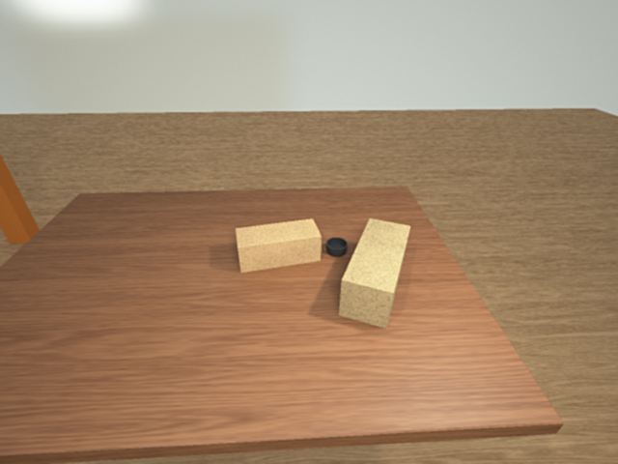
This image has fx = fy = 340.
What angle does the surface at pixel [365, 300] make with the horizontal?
90 deg.
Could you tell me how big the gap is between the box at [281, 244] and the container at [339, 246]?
1.9 cm.
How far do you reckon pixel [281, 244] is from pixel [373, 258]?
18.0 cm.
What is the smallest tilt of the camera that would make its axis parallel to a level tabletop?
34 deg.
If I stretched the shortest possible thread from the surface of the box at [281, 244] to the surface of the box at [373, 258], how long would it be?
7.8 cm.
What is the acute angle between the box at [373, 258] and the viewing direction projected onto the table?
21 deg.
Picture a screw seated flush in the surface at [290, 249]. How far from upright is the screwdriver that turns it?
90 deg.
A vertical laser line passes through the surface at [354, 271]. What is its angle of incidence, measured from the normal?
0 deg.
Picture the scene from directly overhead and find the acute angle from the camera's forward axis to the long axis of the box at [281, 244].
76 deg.
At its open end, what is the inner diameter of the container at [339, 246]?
4.0 cm.
